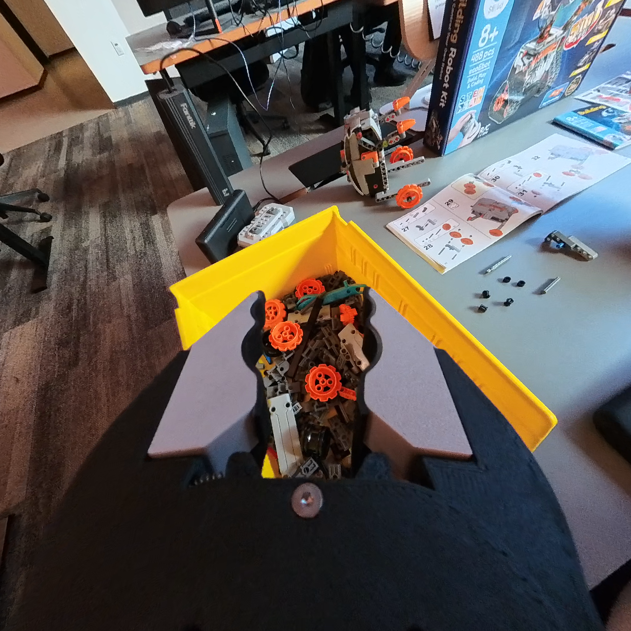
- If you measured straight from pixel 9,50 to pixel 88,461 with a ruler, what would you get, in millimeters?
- They're about 7456 mm apart.
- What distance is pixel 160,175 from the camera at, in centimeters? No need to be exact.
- 220 cm, roughly.
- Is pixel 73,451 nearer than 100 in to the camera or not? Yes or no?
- Yes
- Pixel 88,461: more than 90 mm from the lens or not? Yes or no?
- No
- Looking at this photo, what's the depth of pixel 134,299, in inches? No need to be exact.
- 58 in or so.
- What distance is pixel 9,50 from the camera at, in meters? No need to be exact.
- Estimated at 4.10 m.
